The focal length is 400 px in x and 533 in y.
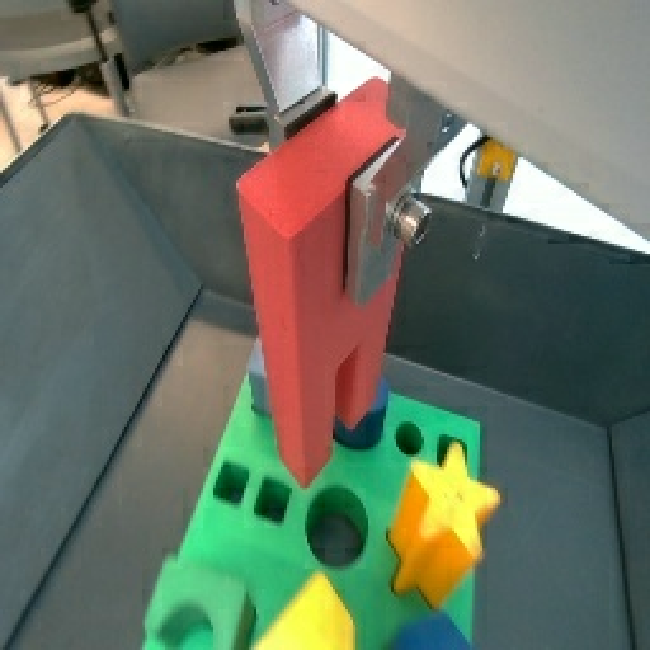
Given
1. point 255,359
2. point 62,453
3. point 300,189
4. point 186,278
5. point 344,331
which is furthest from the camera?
point 186,278

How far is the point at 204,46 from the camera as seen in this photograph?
4.687 ft

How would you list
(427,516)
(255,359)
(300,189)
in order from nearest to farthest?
(300,189) → (427,516) → (255,359)

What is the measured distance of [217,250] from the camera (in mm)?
488

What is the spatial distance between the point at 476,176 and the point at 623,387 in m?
0.220

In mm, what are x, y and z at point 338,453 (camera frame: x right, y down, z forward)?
(19, 87, 360)

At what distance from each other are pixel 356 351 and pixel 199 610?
18.1 centimetres

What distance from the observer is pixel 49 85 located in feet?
6.352

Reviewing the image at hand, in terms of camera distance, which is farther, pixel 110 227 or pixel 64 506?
pixel 110 227

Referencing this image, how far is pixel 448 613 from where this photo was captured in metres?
0.298

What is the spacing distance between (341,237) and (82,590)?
36.7cm

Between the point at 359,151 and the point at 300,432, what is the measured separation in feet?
0.357

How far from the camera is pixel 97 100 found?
6.111 feet

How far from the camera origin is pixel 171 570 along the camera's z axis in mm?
265

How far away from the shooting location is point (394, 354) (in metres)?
0.475

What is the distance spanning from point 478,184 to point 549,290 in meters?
0.109

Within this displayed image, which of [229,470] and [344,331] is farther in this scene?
[229,470]

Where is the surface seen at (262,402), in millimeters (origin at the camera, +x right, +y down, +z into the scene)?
(-50, 53, 365)

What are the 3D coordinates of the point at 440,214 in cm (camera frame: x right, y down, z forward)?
(12.0, -8.1, 38.7)

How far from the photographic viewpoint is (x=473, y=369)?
1.468 feet

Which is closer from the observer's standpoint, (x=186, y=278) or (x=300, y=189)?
(x=300, y=189)

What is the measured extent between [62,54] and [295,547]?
131.9 cm

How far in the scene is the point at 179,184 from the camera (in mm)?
463
